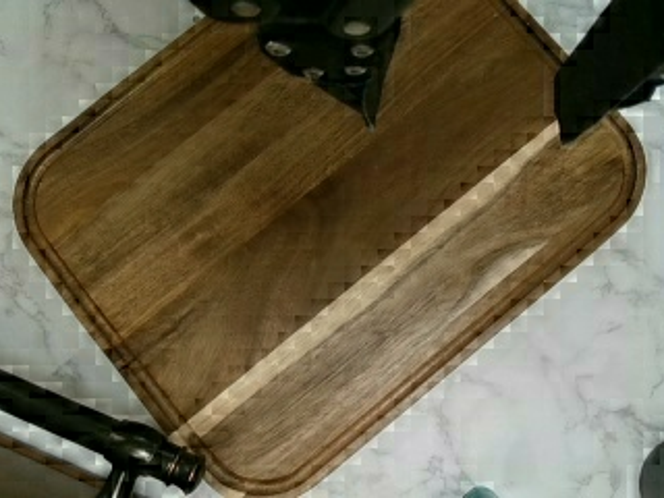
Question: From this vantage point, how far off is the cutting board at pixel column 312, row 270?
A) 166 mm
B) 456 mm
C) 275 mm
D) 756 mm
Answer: B)

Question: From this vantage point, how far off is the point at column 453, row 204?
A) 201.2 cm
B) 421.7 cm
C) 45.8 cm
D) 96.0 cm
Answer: C)

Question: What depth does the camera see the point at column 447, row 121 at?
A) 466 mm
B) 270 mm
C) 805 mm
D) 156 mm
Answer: A)

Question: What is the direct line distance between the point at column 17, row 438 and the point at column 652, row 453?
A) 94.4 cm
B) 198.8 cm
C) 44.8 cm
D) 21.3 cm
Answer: C)

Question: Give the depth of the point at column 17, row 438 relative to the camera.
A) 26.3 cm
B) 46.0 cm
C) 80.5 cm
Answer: B)

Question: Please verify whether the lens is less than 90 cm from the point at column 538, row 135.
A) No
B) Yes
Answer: B)

